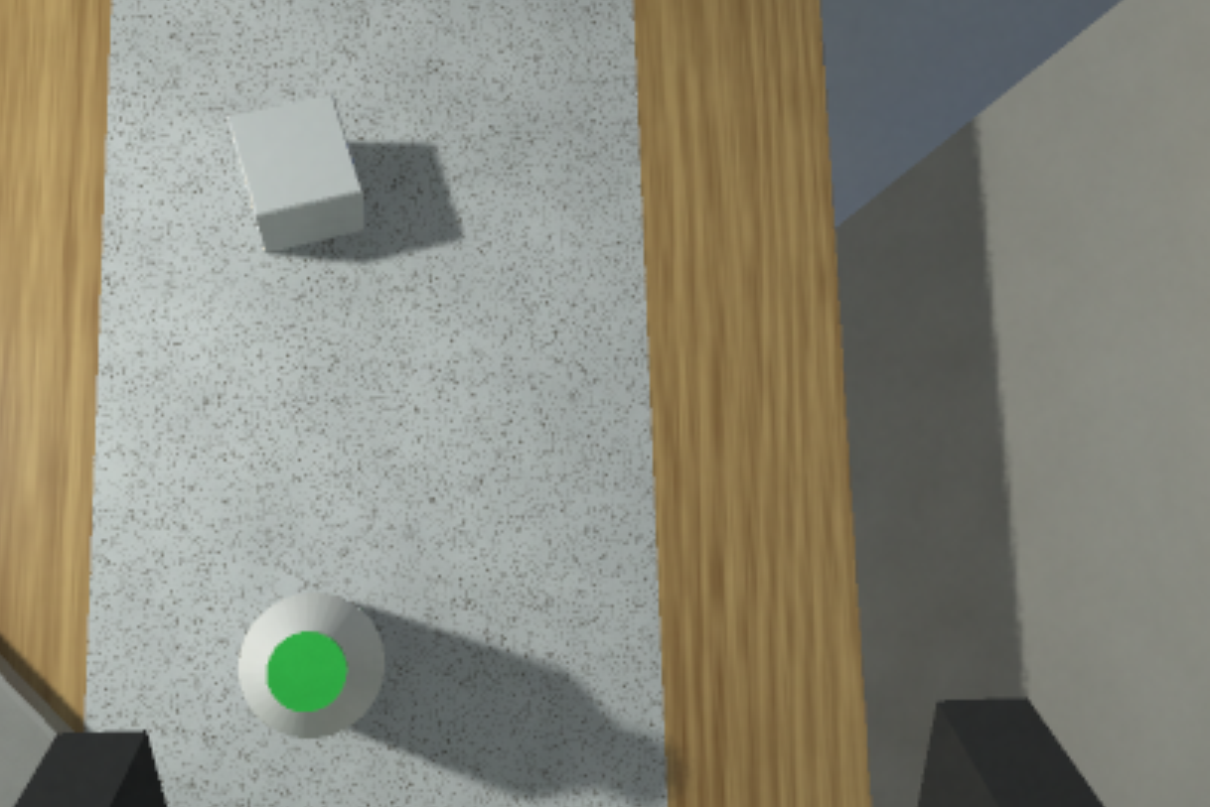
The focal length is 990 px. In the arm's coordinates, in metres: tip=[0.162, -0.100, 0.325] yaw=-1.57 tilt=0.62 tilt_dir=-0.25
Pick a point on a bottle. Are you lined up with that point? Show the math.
Bottle: pixel (311, 665)
Spot straight below the gripper: (401, 641)
Error right in the picture ≈ -0.040 m
Error up in the picture ≈ -0.002 m
Picture right, in the arm's axes = (cos(yaw), sin(yaw)) = (cos(-1.57), sin(-1.57)) = (0.001, -1.000)
Picture up, in the arm's axes = (-sin(yaw), cos(yaw)) = (1.000, 0.001)
Move = error right × picture right + error up × picture up = -0.040 × (0.001, -1.000) + (-0.002) × (1.000, 0.001) = (-0.002, 0.040) m
Goal = tip + move = (0.162, -0.100) + (-0.002, 0.040) = (0.160, -0.060) m
Length of the move = √((-0.002)² + 0.040²) = 0.040 m
Lined up (within 0.02 m)? 0.040 ≥ 0.02, so no
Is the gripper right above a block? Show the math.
Block: pixel (299, 171)
Spot straight below the gripper: (401, 641)
Error right in the picture ≈ -0.047 m
Error up in the picture ≈ 0.236 m
Picture right, in the arm's axes = (cos(yaw), sin(yaw)) = (cos(-1.57), sin(-1.57)) = (0.001, -1.000)
Picture up, in the arm's axes = (-sin(yaw), cos(yaw)) = (1.000, 0.001)
Move = error right × picture right + error up × picture up = -0.047 × (0.001, -1.000) + 0.236 × (1.000, 0.001) = (0.236, 0.047) m
Goal = tip + move = (0.162, -0.100) + (0.236, 0.047) = (0.398, -0.053) m
Length of the move = √(0.236² + 0.047²) = 0.241 m
Lined up (within 0.02 m)? 0.241 ≥ 0.02, so no
